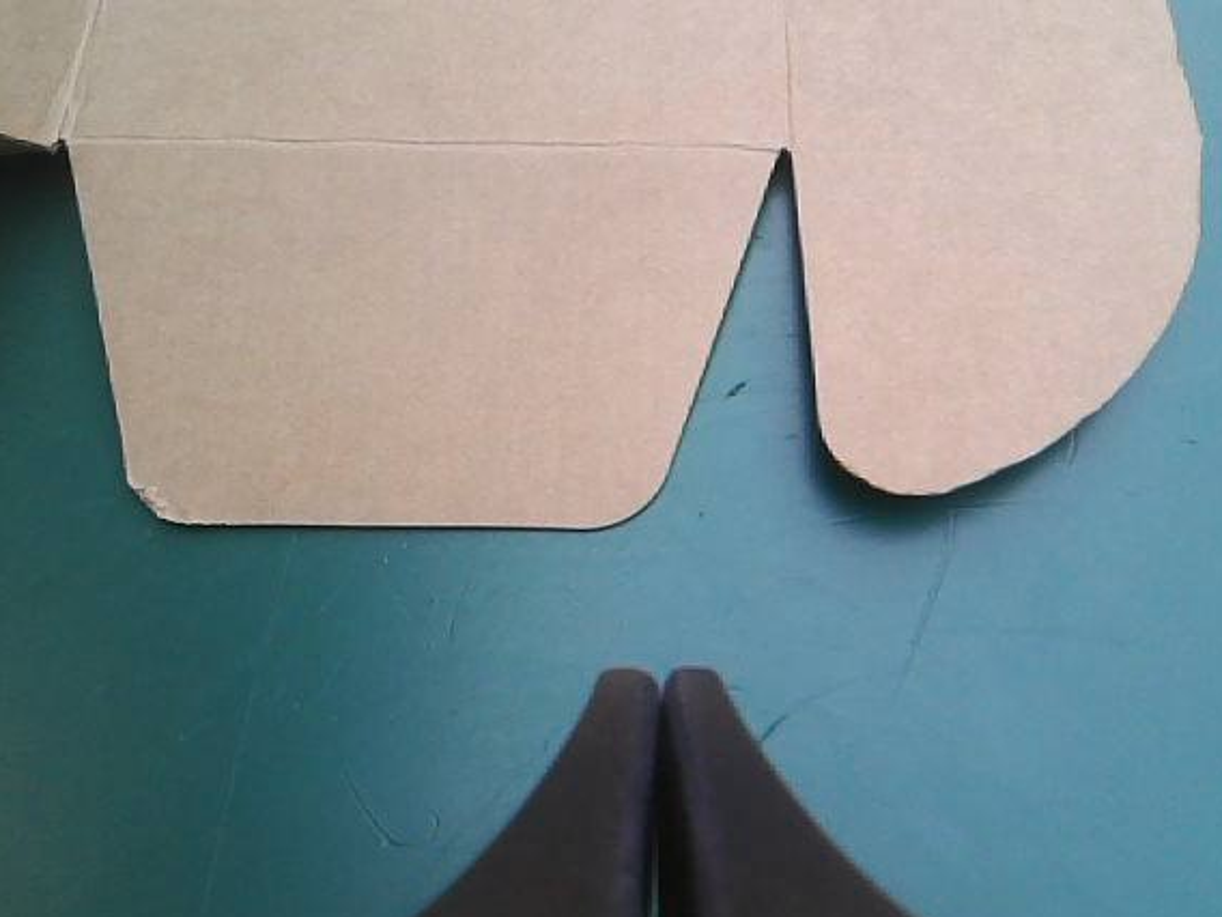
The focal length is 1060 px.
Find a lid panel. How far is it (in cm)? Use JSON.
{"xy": [992, 259], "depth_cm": 24.0}
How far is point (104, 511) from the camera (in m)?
0.236
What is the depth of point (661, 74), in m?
0.260
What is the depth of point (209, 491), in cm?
23.4
